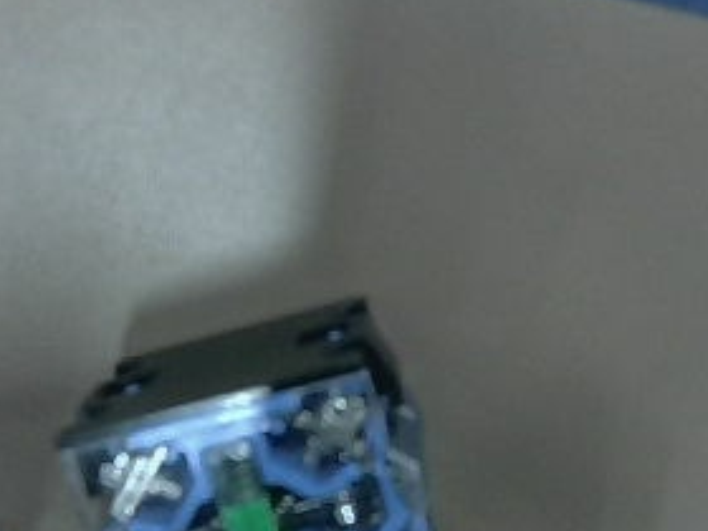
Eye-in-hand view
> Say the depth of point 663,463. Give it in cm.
15.5 cm.
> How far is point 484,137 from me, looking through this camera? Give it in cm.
14.5 cm.
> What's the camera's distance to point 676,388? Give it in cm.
15.3 cm.
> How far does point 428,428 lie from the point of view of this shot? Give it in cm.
15.3 cm.
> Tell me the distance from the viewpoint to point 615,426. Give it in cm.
15.4 cm.
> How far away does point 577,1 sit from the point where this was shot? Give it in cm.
14.2 cm.
